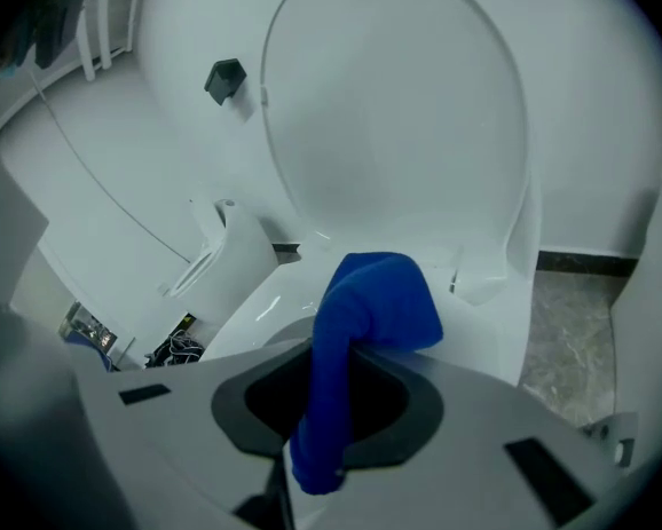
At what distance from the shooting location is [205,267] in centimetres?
72.4

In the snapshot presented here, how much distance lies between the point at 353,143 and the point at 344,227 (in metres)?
0.13

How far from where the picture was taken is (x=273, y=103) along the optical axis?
0.691 ft

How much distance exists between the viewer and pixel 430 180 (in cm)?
15.4

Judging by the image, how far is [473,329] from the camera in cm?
10.7

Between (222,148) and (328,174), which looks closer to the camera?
(328,174)

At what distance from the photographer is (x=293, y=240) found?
119.3 centimetres

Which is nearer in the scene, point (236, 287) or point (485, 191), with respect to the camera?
point (485, 191)

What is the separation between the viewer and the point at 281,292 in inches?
10.68

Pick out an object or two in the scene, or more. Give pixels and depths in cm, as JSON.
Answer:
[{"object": "cloth", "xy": [368, 326], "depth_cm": 10.1}, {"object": "raised lid", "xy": [394, 132], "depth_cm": 14.7}]

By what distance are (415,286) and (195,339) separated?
61.70 inches

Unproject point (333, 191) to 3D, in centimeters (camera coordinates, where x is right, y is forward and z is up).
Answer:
(0.5, 24.9, 11.2)

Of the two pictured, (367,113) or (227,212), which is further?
(227,212)

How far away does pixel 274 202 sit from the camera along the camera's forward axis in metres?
0.97

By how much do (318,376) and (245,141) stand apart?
3.326ft

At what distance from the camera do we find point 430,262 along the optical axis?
183mm

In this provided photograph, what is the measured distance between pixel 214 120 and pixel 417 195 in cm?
116.5

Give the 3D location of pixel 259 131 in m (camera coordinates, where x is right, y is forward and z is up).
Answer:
(-0.324, 0.618, 0.602)
